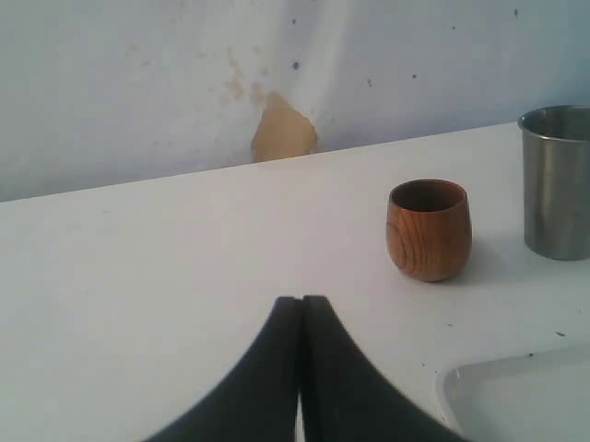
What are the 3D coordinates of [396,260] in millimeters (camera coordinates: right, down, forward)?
(94, 54, 412)

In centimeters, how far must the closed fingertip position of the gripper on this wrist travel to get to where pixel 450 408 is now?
22.4

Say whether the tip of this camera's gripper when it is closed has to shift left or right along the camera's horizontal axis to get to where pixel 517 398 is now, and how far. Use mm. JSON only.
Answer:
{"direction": "right", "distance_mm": 144}

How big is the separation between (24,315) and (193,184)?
297 millimetres

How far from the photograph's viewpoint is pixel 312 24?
67.7cm

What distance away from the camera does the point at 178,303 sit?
17.30 inches

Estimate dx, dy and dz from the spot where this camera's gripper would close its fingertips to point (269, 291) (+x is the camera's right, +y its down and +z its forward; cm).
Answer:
(-2.4, 5.5, 31.5)

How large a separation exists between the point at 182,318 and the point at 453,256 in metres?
0.247

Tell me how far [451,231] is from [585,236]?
12.3cm

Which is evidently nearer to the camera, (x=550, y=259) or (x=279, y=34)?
(x=550, y=259)

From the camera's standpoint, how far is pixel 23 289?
1.639 ft

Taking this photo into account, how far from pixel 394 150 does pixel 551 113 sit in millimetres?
300

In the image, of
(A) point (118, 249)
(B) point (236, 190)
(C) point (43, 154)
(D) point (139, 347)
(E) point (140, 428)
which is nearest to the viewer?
(E) point (140, 428)

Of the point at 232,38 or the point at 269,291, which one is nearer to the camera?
the point at 269,291

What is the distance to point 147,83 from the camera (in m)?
0.700

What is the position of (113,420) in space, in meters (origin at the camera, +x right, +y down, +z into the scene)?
(-0.130, 0.159, 0.331)

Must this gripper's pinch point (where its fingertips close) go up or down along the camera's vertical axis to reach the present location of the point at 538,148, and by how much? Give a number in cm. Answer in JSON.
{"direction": "up", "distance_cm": 7.4}

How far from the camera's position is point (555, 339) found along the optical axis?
0.340 metres

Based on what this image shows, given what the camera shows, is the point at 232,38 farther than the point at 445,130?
No

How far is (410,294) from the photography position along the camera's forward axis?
1.327 ft

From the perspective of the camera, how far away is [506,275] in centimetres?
40.9

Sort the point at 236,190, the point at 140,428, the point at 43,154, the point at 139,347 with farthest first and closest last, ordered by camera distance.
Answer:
the point at 43,154 → the point at 236,190 → the point at 139,347 → the point at 140,428

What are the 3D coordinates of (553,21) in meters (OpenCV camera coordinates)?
(0.395, -0.272, 0.695)

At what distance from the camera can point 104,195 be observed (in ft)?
2.303

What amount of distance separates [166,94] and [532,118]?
0.518m

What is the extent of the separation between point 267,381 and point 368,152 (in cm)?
65.7

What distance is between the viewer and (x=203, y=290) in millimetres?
453
